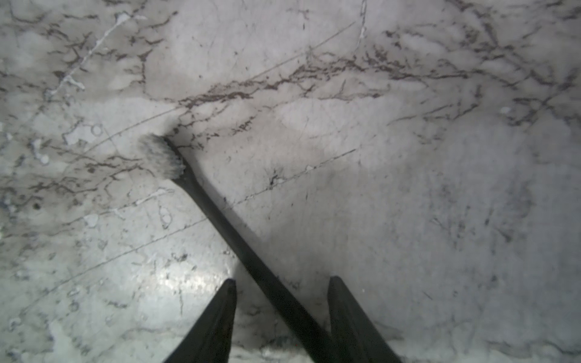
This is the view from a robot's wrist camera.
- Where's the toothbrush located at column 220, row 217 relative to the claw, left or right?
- left
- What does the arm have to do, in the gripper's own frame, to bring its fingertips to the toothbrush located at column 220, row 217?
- left 3.0 cm, up 3.0 cm, forward 1.4 cm
